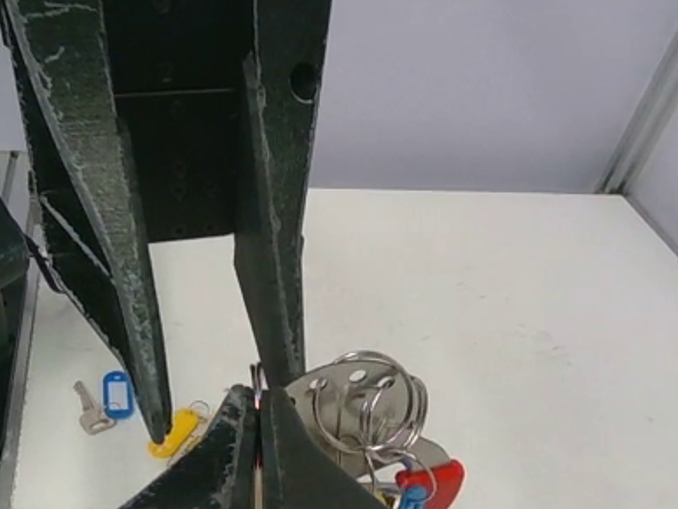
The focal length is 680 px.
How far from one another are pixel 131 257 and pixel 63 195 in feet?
0.17

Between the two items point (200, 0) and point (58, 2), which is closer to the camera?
point (58, 2)

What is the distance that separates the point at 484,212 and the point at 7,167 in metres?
0.55

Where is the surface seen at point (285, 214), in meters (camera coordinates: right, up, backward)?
(-0.013, 0.009, -0.164)

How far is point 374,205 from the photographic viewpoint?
2.614 feet

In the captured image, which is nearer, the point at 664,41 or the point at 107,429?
the point at 107,429

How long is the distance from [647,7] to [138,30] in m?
0.79

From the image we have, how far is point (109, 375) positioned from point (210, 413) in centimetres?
8.8

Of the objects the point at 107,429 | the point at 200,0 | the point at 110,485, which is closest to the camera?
the point at 200,0

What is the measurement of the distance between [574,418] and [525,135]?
0.42 metres

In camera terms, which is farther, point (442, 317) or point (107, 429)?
point (442, 317)

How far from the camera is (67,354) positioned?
1.747ft

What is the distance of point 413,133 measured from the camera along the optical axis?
2.800 feet

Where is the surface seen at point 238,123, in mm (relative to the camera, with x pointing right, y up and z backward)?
(-26, 34, -179)

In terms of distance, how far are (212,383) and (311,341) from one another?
103 mm

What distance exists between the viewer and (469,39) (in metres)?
0.80

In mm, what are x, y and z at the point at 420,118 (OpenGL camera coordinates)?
(94, 160, -842)

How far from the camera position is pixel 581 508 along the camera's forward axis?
1.701 ft

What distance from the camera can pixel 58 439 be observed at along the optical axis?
0.47 metres

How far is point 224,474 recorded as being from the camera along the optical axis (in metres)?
0.09

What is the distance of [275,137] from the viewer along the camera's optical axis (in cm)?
16.4

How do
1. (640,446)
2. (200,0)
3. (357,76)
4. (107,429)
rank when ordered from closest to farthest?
(200,0) < (107,429) < (640,446) < (357,76)

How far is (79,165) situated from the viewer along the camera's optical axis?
0.15 m
